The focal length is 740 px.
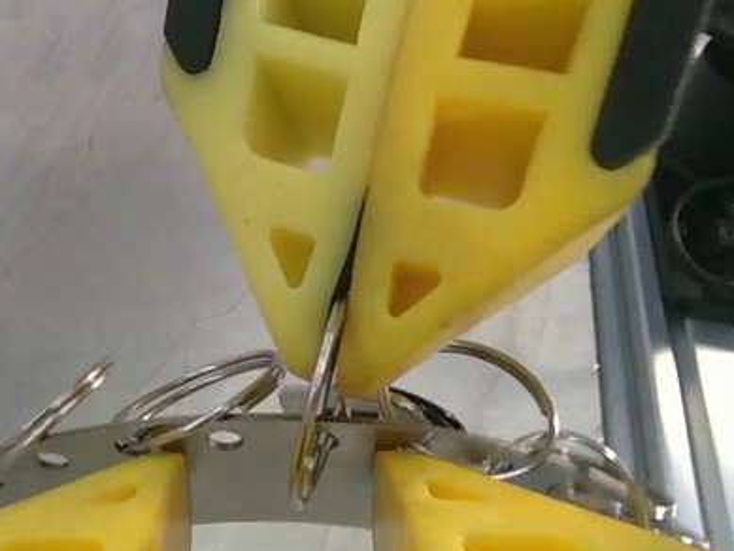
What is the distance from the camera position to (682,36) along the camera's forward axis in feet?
0.219

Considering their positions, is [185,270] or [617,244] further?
[617,244]

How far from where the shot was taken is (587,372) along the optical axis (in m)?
0.310

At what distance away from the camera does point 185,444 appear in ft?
0.302

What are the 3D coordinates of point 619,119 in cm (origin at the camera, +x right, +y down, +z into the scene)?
(2.3, -1.4, 6.9)

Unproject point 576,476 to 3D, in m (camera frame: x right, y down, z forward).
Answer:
(0.026, 0.025, 0.100)

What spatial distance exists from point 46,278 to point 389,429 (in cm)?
24.6

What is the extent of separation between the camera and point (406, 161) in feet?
0.242

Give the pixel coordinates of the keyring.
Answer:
(327, 359)

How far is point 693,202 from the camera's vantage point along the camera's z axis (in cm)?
36.4

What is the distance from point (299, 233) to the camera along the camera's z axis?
0.077 metres

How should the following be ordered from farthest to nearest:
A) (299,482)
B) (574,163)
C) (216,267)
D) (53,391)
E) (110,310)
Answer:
(216,267), (110,310), (53,391), (299,482), (574,163)

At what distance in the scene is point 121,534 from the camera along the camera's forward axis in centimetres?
7.0

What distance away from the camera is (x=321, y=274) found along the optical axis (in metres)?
0.077

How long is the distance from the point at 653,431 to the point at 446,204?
25.2cm

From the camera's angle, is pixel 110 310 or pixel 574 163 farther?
pixel 110 310

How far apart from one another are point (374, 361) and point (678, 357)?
0.907 feet

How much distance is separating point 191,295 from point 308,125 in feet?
0.755
